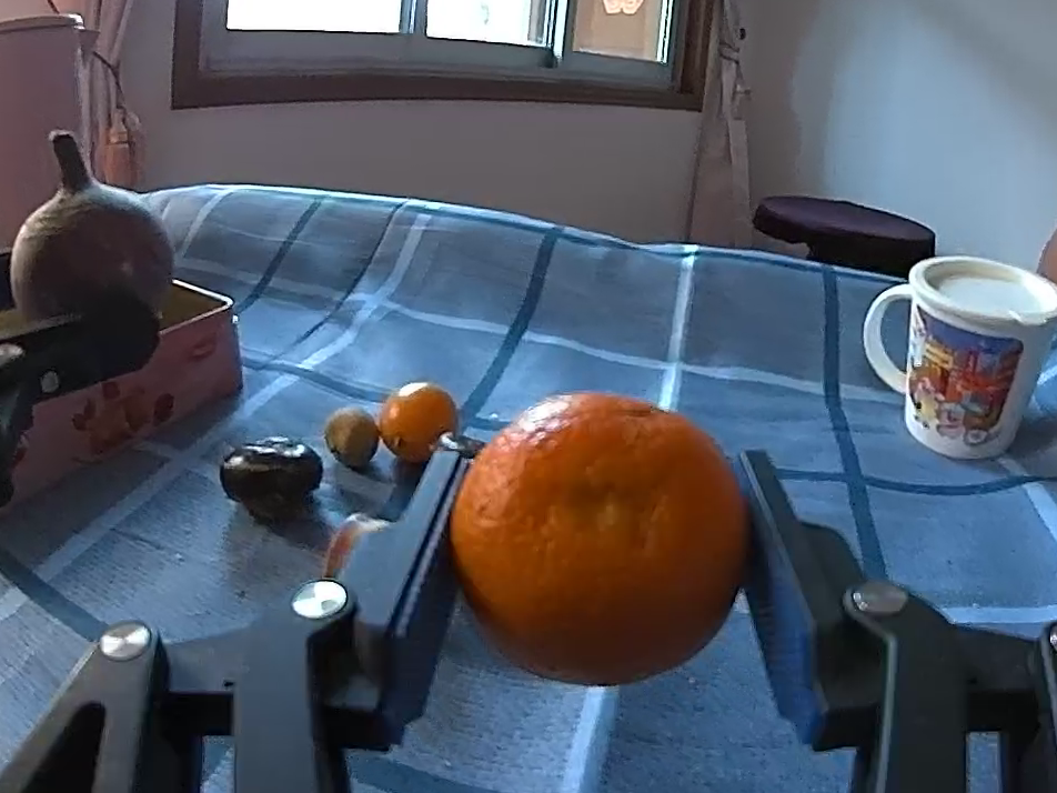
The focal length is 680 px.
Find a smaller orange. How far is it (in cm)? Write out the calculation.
Location: (414, 415)
Endpoints: (389, 449), (442, 387)
Size in the image = sqrt((442 - 389)^2 + (449 - 387)^2) = 82 px
Actual size ≈ 3.8 cm
Depth = focal length * actual size / size in the image = 680 * 3.8 / 82 = 31.5 cm
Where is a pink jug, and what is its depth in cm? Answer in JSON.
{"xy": [38, 79], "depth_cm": 39.6}
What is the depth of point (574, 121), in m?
2.01
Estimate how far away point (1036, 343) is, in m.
0.31
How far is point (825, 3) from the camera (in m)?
2.39
